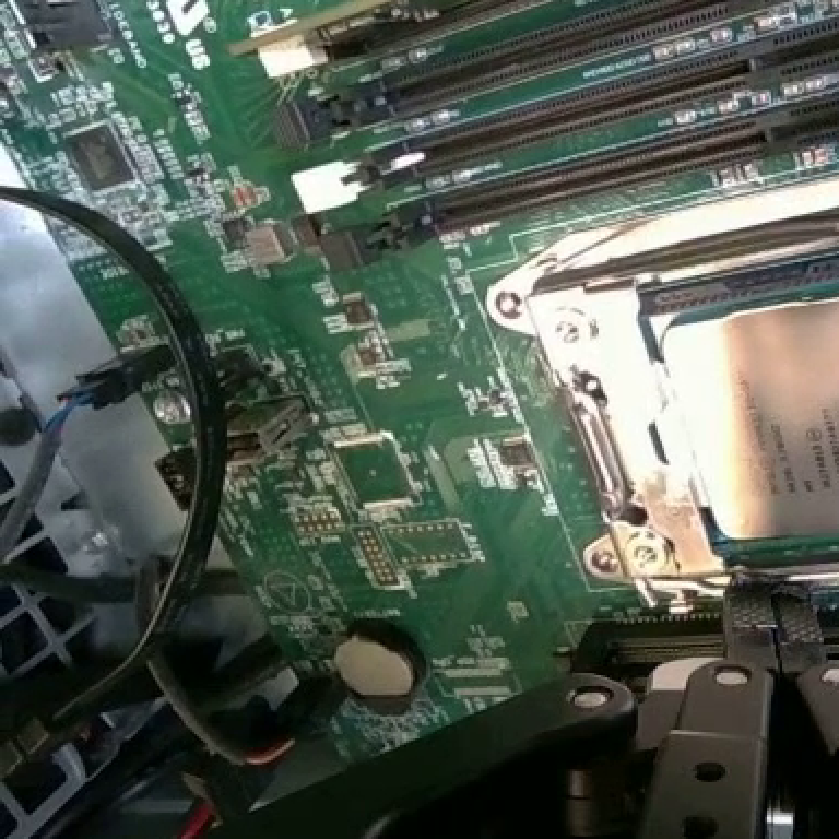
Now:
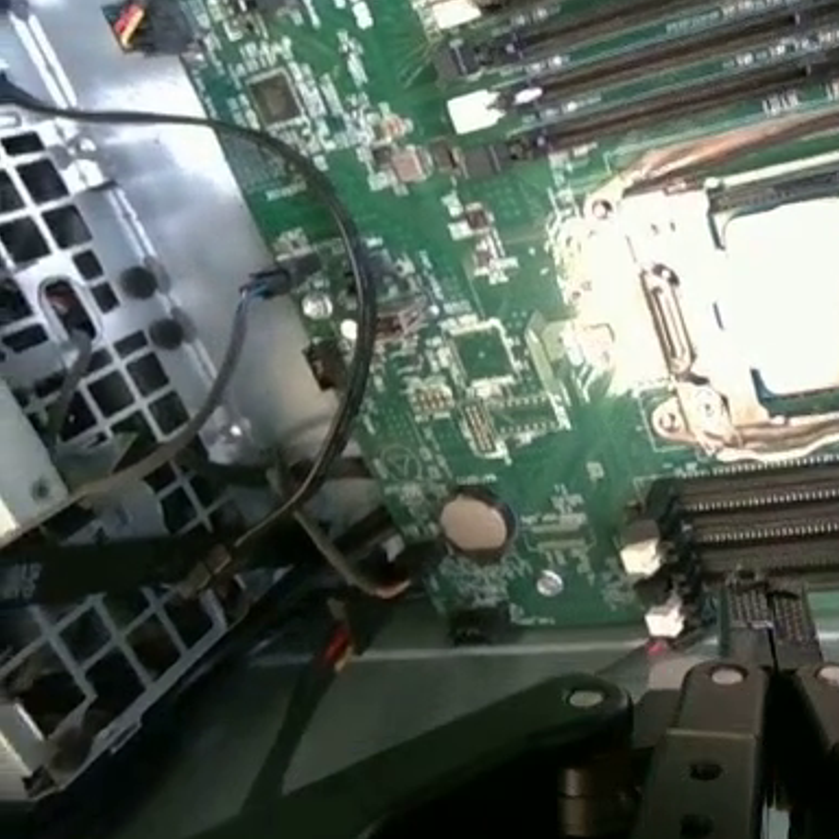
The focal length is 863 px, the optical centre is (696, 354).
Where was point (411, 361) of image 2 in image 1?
[290, 476]
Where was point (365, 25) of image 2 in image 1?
[202, 66]
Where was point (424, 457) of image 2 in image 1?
[314, 586]
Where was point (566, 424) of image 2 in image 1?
[480, 557]
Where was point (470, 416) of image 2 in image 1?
[365, 541]
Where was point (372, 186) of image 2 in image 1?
[227, 268]
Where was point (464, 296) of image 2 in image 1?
[347, 402]
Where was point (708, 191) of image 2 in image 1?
[640, 287]
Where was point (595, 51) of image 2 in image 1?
[491, 104]
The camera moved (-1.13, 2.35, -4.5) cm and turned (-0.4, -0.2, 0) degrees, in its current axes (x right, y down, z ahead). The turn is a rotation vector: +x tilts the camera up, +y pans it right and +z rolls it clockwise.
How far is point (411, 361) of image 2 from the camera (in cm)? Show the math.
In image 1: (290, 476)
Lens distortion: small
With the camera's turn undone = (290, 476) rotated by (0.4, 0.2, 0) degrees = (294, 470)
Parallax in x = 294 - 411 = -117 px
Pixels from centre = 294 - 696 = -402 px
Depth = (focal length * move right - pixels from centre * move ahead) / parallax = (863 * (-1.13) - (-402) * (-4.5)) / (-117) = (-975.19 - 1809) / (-117) = -2784.19 / (-117) = 23.8 cm
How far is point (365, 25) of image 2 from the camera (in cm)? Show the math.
In image 1: (202, 66)
Lens distortion: small
With the camera's turn undone = (202, 66) rotated by (0.4, 0.2, 0) degrees = (205, 60)
Parallax in x = 205 - 365 = -160 px
Pixels from centre = 205 - 696 = -491 px
Depth = (focal length * move right - pixels from centre * move ahead) / parallax = (863 * (-1.13) - (-491) * (-4.5)) / (-160) = (-975.19 - 2209.5) / (-160) = -3184.69 / (-160) = 19.9 cm
